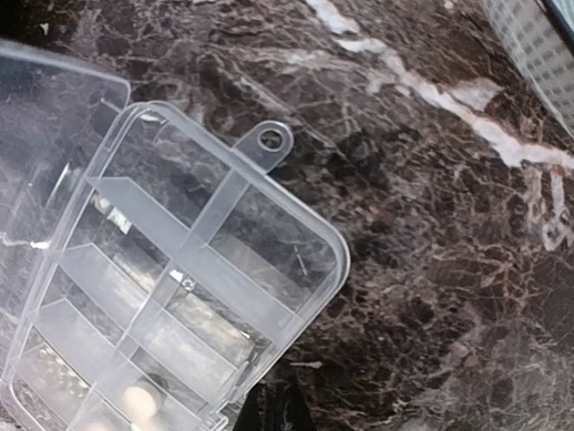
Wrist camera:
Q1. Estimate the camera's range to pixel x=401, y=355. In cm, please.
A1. Pixel x=401, y=355 appears at a camera distance of 9.5 cm.

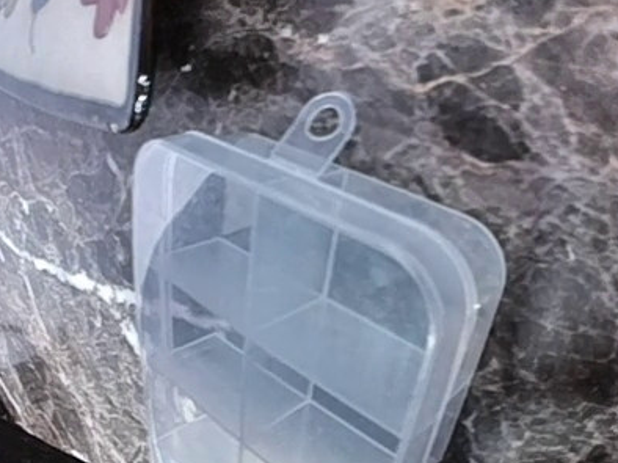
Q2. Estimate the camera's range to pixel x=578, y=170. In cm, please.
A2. Pixel x=578, y=170 appears at a camera distance of 6.3 cm.

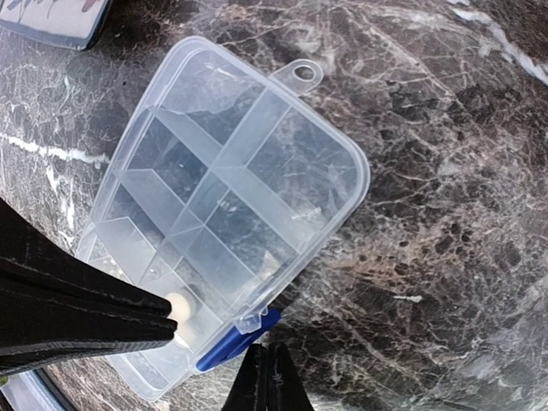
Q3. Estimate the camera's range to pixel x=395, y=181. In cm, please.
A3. Pixel x=395, y=181 appears at a camera distance of 7.5 cm.

